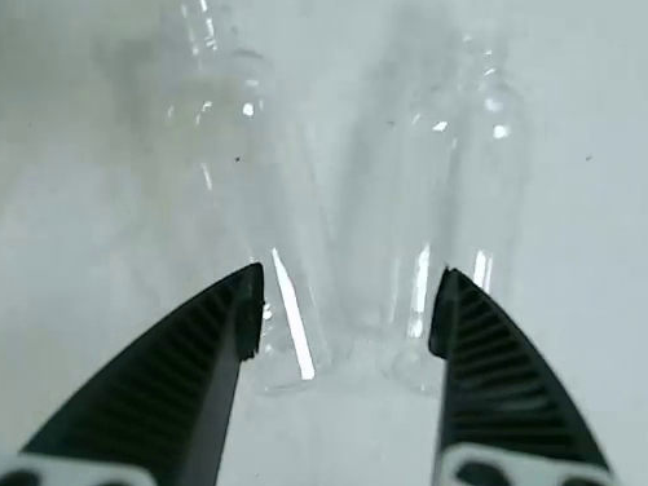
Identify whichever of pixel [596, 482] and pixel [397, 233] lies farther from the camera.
Looks like pixel [397, 233].
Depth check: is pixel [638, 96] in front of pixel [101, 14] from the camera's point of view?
no
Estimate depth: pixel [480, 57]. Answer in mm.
204 mm from the camera.
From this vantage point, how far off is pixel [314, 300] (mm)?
It's about 205 mm away.
